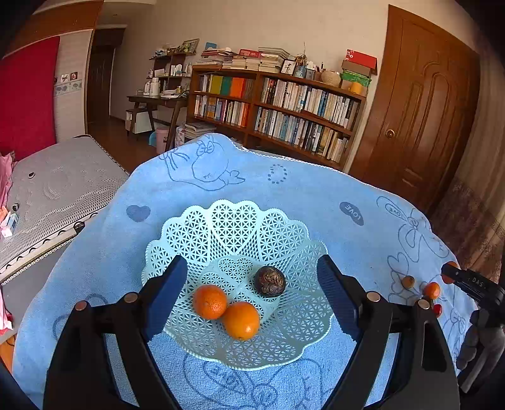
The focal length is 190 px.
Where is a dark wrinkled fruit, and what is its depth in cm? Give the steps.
Location: (270, 281)
Edges: (253, 281), (286, 281)
Size in pixels = 286 - 253 = 33 px
True size ~ 4.0 cm
Depth = focal length * true size / size in pixels = 190 * 4.0 / 33 = 23.0 cm
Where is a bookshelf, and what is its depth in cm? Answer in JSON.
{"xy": [274, 104], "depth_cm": 137.9}
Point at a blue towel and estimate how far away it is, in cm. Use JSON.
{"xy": [315, 196], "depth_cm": 44.3}
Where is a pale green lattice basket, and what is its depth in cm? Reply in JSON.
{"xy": [233, 220], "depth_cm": 27.9}
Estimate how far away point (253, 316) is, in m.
0.170
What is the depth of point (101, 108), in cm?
347.8
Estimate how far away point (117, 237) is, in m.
0.193
